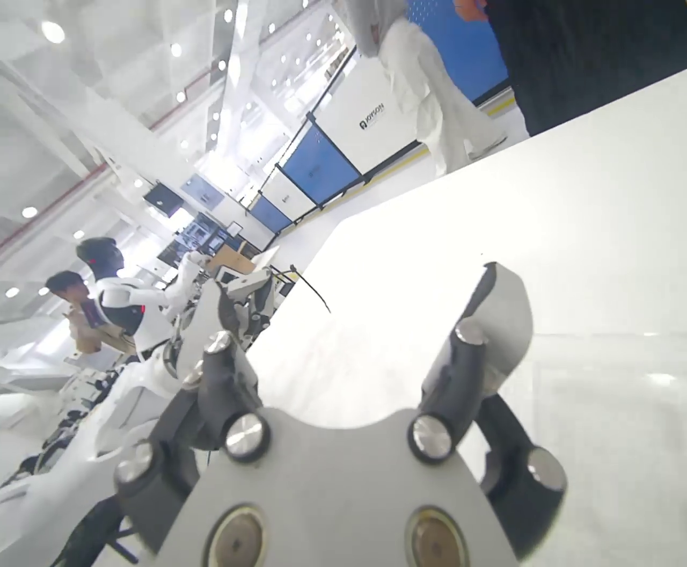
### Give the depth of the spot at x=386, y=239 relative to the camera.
49.4cm

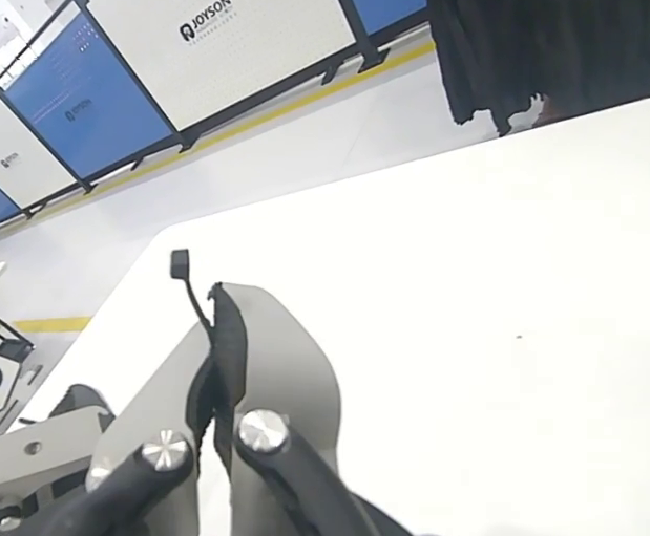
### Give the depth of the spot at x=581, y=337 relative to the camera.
30.0cm

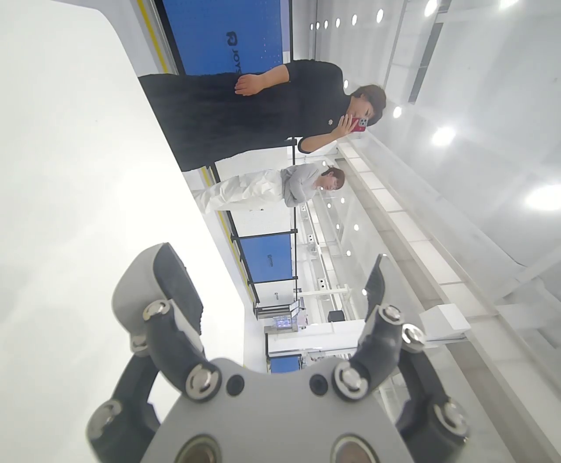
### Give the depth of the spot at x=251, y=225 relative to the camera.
279.2cm

